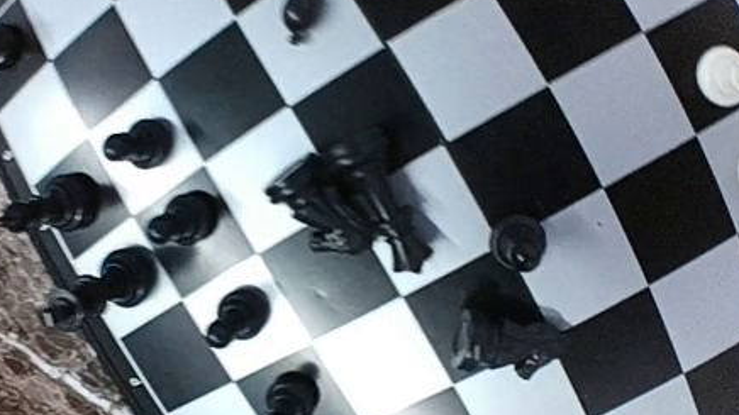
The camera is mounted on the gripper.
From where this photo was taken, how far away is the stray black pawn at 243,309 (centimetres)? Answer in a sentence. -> Looking through the camera, the stray black pawn at 243,309 is about 17.1 cm away.
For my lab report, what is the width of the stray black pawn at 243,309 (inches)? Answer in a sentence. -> Width-wise, the stray black pawn at 243,309 comes in at 0.5 in.
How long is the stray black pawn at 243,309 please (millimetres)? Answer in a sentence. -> Judging from the image, the stray black pawn at 243,309 is about 20 mm long.
